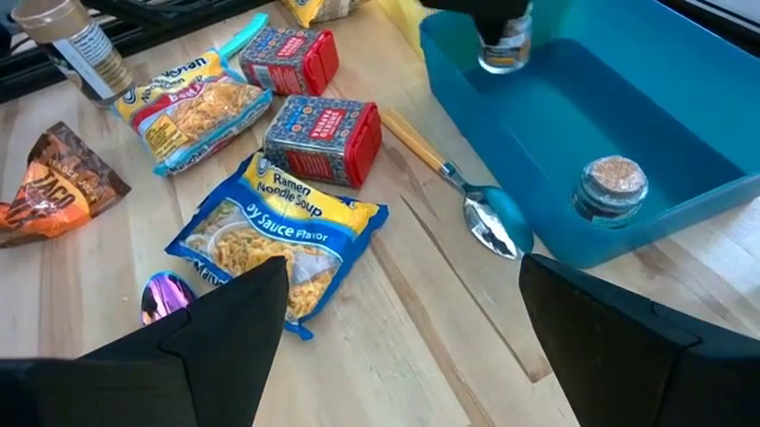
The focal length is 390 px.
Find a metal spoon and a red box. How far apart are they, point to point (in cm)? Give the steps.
Metal spoon: pixel (494, 218), depth ≈ 29.0 cm
Red box: pixel (289, 57), depth ≈ 38.5 cm
Gap in the image plane ≈ 23.7 cm
Depth gap = 38.5 - 29.0 = 9.5 cm
Straight-line distance = √(gap in the image plane² + depth gap²) = √(23.7² + 9.5²) = 25.5 cm
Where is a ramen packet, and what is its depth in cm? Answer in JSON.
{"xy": [265, 217], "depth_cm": 28.7}
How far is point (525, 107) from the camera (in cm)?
36.3
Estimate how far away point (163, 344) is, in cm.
6.0
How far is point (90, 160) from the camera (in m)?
0.344
